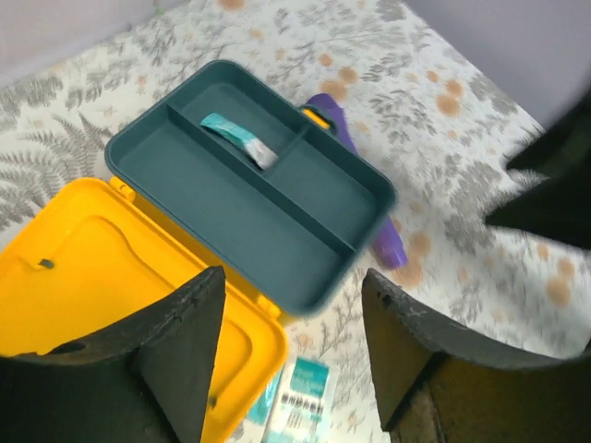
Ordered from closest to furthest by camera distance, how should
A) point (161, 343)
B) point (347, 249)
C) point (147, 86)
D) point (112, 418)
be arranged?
point (112, 418) → point (161, 343) → point (347, 249) → point (147, 86)

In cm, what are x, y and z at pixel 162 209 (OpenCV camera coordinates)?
(-10.2, -1.0, 30.5)

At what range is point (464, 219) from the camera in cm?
52.9

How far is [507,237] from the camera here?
53.4cm

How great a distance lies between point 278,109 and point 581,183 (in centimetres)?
25.0

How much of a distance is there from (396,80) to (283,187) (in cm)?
33.5

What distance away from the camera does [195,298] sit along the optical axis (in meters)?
0.108

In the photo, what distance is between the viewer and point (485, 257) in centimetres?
51.3

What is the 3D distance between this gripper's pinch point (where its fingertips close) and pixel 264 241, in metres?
0.191

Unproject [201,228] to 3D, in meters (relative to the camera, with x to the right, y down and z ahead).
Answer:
(-0.078, 0.006, 0.330)

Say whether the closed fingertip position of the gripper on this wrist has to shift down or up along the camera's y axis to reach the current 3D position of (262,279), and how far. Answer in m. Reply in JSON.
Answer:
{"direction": "down", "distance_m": 0.027}

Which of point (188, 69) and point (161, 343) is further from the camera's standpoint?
point (188, 69)

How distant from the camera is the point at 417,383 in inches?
3.14

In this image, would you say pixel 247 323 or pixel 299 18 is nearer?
pixel 247 323

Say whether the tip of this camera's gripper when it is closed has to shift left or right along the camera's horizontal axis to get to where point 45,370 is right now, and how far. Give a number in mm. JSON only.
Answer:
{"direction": "left", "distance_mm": 27}

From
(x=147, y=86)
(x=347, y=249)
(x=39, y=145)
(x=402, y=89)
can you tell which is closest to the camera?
(x=347, y=249)

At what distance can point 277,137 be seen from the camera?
0.379 metres

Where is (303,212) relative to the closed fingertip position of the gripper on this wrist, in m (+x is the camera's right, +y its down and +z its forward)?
(0.008, -0.028, 0.191)

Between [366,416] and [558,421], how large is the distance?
0.408 metres

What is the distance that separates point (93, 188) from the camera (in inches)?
12.57

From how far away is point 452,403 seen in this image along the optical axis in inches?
2.43

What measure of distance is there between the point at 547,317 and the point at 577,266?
0.102 m

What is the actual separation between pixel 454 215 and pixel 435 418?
49.6cm

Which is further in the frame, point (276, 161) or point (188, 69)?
point (188, 69)

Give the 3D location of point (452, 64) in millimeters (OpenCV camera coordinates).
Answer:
(254, -254, 639)

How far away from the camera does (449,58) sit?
0.641m

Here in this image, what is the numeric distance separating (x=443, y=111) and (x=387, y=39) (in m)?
0.147
